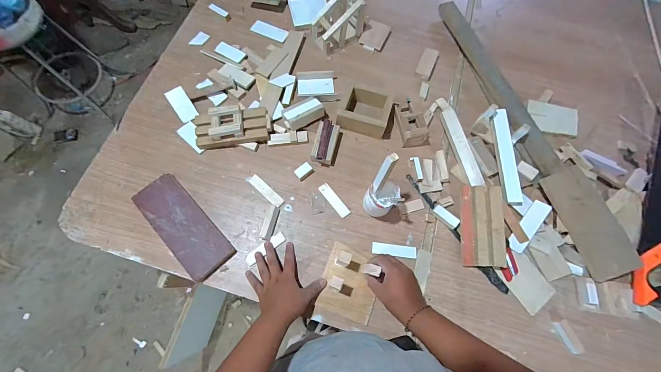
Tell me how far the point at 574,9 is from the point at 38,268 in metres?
2.228

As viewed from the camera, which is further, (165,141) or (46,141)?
(46,141)

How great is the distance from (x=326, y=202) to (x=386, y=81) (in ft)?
1.248

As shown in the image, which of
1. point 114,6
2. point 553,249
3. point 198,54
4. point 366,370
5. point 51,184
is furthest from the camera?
point 114,6

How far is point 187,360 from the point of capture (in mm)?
1193

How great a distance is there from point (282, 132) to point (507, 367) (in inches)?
23.63

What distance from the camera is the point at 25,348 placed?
3.839ft

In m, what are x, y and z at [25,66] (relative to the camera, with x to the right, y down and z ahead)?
(-1.473, -0.577, 1.363)

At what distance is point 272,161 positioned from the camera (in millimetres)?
671

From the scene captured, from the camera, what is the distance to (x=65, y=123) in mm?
1563

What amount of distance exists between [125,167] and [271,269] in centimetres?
41.7

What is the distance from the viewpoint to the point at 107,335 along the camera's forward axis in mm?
1200

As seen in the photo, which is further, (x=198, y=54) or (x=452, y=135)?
(x=198, y=54)

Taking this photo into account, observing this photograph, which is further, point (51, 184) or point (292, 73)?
point (51, 184)

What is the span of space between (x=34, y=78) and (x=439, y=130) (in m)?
1.911

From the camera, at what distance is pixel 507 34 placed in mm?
863

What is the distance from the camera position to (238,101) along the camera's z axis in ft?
2.370

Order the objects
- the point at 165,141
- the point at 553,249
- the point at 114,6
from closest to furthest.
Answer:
the point at 553,249
the point at 165,141
the point at 114,6

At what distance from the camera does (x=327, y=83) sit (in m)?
0.757

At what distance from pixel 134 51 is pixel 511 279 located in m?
2.277

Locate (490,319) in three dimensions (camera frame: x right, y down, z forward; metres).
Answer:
(0.325, 0.271, 0.573)

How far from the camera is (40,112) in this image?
147.8cm

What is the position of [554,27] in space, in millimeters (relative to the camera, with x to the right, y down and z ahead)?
(680, -479, 855)
